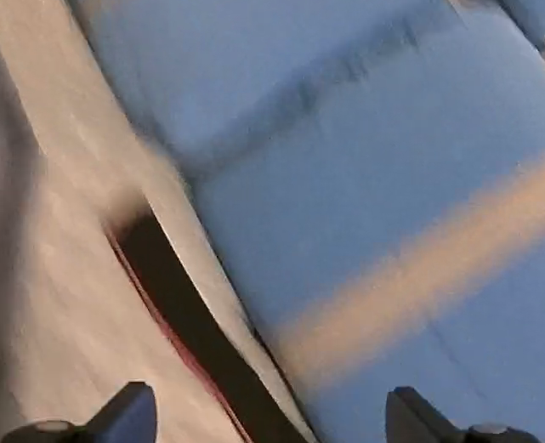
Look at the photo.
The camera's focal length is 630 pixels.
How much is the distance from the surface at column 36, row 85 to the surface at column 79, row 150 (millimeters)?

The straight-line distance between the surface at column 36, row 85 and the surface at column 79, row 150 is 67 millimeters.

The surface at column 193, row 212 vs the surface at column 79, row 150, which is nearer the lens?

In the depth comparison of the surface at column 193, row 212 and the surface at column 79, row 150, the closer one is the surface at column 79, row 150.

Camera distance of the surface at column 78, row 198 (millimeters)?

Measured from the camera, the surface at column 78, row 198 is 421 millimeters away.

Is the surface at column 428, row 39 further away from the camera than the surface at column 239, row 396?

Yes

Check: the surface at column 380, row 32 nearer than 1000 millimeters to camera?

Yes

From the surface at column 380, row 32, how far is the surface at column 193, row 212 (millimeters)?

The distance from the surface at column 380, row 32 to the surface at column 193, row 212 is 235 millimeters.

